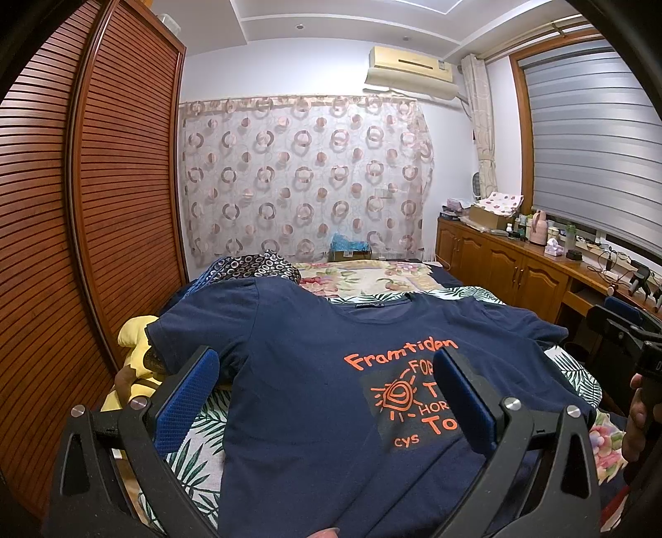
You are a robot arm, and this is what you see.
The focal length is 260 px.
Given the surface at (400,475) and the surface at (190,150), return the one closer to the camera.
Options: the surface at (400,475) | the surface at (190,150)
the surface at (400,475)
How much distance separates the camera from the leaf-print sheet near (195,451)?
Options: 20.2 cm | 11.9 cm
20.2 cm
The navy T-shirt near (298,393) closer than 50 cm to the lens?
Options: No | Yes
Yes
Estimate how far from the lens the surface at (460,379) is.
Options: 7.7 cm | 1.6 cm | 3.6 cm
7.7 cm
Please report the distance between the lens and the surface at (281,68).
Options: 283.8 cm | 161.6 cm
161.6 cm
